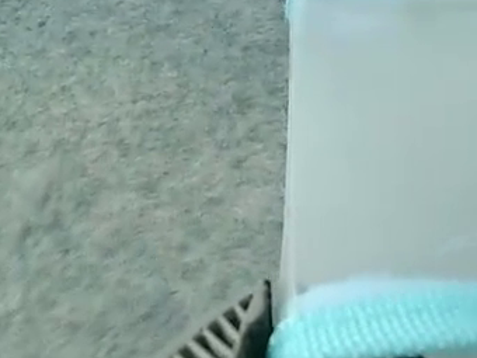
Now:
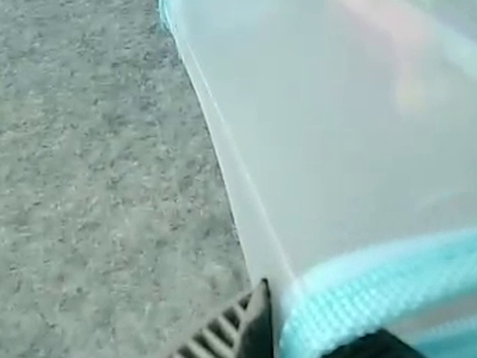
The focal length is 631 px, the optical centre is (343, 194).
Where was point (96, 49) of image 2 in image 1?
[228, 31]
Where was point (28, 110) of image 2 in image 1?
[162, 82]
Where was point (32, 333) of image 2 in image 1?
[155, 296]
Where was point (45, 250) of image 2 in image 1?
[170, 219]
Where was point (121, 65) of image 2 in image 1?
[252, 49]
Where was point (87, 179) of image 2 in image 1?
[214, 155]
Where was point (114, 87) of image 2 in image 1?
[244, 70]
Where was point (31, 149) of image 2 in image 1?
[163, 120]
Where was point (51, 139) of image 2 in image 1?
[182, 113]
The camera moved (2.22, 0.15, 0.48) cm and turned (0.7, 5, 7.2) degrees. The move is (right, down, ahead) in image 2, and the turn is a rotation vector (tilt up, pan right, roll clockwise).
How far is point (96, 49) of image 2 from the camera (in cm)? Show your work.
Same point in image 1: (228, 31)
Lens distortion: small
Corrected for the turn = (228, 31) rotated by (-0.7, -5, -7.2) degrees = (151, 55)
Parallax in x = 151 - 96 = 55 px
Pixels from centre = 151 - 343 = -192 px
Depth = (focal length * move right - pixels from centre * move ahead) / parallax = (631 * 2.22 - (-192) * 0.48) / 55 = (1400.82 - (-92.16)) / 55 = 1492.98 / 55 = 27.1 cm
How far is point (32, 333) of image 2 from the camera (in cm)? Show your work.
Same point in image 1: (155, 296)
Lens distortion: small
Corrected for the turn = (155, 296) rotated by (-0.7, -5, -7.2) degrees = (108, 334)
Parallax in x = 108 - 32 = 76 px
Pixels from centre = 108 - 343 = -235 px
Depth = (focal length * move right - pixels from centre * move ahead) / parallax = (631 * 2.22 - (-235) * 0.48) / 76 = (1400.82 - (-112.8)) / 76 = 1513.62 / 76 = 19.9 cm
